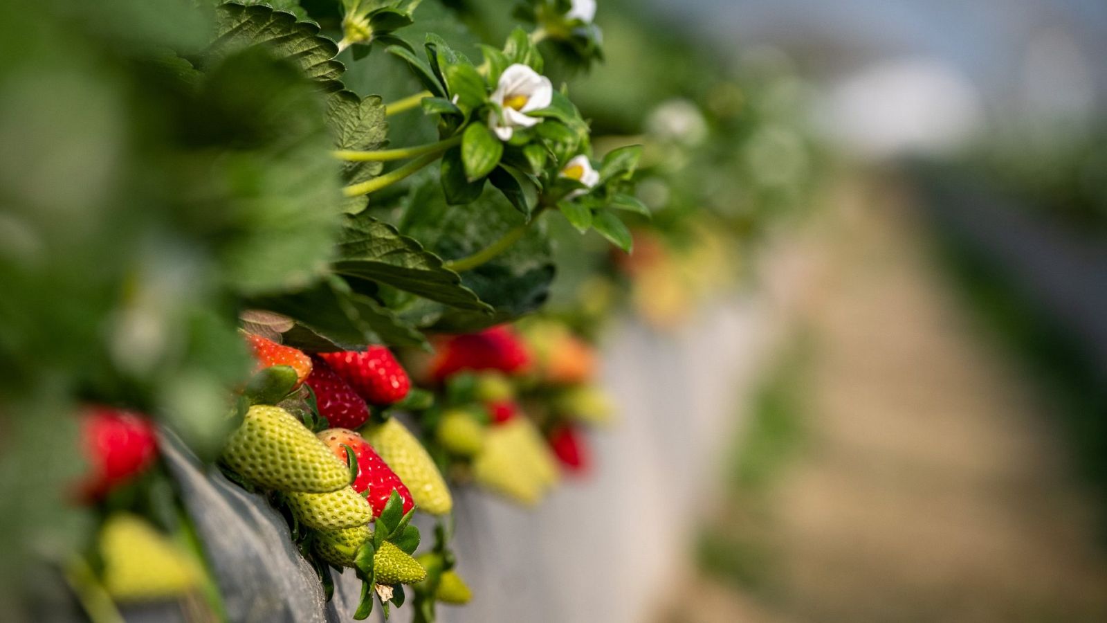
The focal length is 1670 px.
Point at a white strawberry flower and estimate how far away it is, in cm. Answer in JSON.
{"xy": [518, 100], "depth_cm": 52.3}
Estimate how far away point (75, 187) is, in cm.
36.5
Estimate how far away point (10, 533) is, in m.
0.38
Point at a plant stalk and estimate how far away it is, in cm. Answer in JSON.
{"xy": [396, 152], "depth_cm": 52.7}
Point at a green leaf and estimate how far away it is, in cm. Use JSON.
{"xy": [341, 316], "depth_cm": 49.2}
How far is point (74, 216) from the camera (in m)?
0.37
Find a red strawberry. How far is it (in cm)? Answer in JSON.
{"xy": [481, 353], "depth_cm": 74.0}
